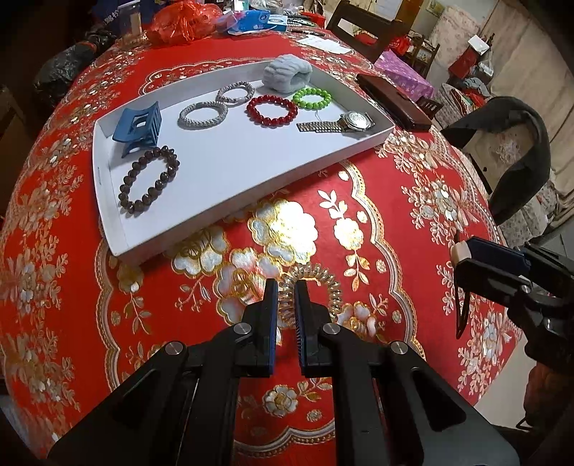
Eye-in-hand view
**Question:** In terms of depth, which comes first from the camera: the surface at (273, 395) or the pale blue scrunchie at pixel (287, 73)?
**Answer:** the surface at (273, 395)

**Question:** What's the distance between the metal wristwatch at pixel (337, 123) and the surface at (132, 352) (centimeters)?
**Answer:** 33.3 centimeters

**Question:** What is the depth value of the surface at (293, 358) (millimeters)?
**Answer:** 148 millimeters

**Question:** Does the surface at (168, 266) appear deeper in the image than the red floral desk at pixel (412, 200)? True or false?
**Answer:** false

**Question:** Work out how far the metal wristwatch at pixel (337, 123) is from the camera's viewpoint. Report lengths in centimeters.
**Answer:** 25.9 centimeters

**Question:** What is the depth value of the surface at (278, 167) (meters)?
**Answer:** 0.214 meters

